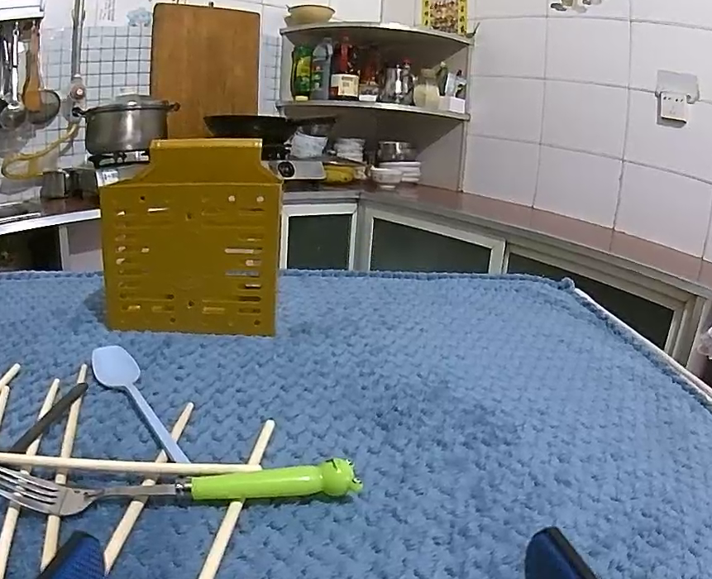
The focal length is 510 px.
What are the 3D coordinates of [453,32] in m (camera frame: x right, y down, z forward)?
(0.420, -1.093, 1.927)

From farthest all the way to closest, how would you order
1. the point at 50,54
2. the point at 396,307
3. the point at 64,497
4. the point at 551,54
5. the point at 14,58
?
the point at 551,54 > the point at 50,54 > the point at 14,58 > the point at 396,307 > the point at 64,497

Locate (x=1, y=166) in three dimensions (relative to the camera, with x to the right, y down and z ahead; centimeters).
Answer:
(-110.8, -45.2, 131.8)

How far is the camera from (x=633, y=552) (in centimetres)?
20.8

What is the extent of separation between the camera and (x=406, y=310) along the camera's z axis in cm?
53.2

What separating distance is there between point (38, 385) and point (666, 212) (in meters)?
1.680

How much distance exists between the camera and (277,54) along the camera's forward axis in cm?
193.3

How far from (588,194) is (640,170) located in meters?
0.220

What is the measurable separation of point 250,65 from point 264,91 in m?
0.131

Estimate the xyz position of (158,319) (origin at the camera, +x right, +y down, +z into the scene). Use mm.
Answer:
(-171, 23, 419)

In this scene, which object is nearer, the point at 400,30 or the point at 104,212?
the point at 104,212

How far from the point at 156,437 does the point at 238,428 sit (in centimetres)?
5.0

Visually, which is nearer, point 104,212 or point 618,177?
point 104,212

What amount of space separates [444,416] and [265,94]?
189.1 cm

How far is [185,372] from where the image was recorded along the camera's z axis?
1.156ft

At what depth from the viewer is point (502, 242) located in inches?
48.99

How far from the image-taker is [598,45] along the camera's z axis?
58.17 inches

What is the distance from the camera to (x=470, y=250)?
1.334m

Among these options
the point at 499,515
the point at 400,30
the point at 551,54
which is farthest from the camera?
the point at 400,30

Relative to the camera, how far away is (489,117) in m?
1.876

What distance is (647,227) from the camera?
1.470 meters

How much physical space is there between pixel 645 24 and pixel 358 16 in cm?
127.9

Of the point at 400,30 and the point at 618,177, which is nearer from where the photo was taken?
the point at 618,177
